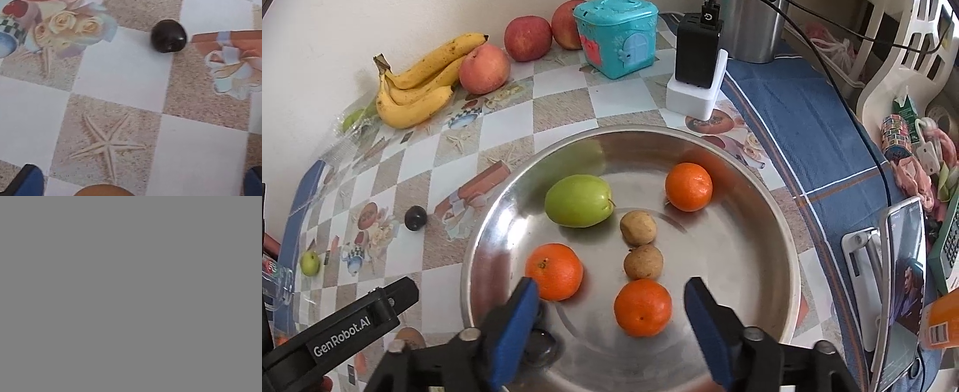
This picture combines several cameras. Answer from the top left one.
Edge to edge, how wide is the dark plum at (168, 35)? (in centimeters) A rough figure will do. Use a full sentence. To grasp the dark plum at (168, 35), the gripper must open about 3 cm.
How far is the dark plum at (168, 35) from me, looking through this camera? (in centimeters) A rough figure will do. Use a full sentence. Measured from the camera, the dark plum at (168, 35) is 17 cm away.
